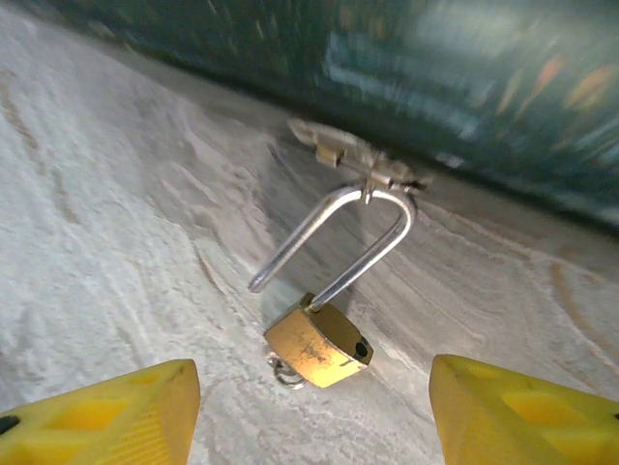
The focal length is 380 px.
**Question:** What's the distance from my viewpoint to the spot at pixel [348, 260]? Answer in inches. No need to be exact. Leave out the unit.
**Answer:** 6

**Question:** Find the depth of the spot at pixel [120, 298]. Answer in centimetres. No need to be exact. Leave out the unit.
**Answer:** 18

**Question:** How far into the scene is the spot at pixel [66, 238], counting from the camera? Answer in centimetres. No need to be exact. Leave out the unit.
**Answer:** 20

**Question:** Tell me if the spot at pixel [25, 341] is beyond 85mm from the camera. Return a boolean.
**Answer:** true

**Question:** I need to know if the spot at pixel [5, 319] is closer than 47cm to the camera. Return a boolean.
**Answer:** true

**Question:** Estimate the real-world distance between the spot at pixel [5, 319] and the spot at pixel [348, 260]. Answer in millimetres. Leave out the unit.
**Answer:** 204

